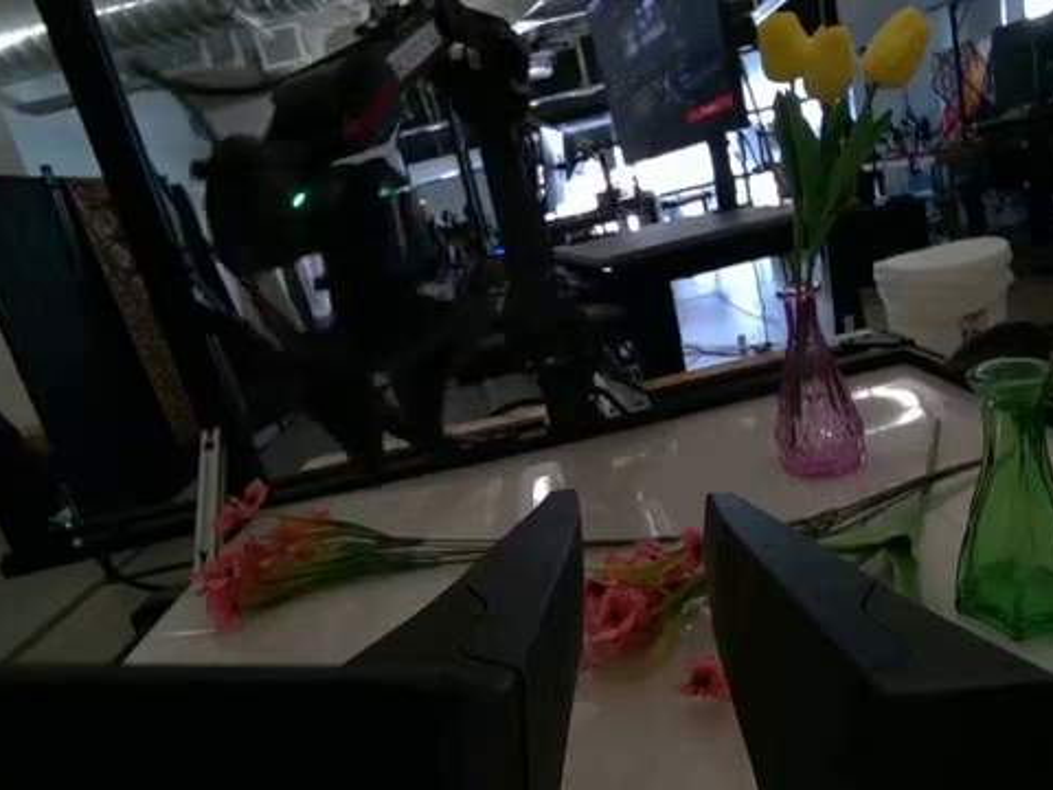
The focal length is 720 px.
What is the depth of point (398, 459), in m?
0.785
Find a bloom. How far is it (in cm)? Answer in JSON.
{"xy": [777, 51], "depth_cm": 46.1}
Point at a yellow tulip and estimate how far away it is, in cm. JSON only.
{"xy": [898, 44], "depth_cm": 43.7}
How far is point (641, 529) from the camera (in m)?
0.537
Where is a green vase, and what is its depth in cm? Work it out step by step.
Position in the image: (1025, 582)
Endpoints: (1025, 360), (1025, 639)
Apparent size = 639 − 360 = 279 px
Real size ≈ 13.4 cm
Distance = focal length × real size / apparent size = 720 × 13.4 / 279 = 34.6 cm
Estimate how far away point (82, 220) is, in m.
3.246
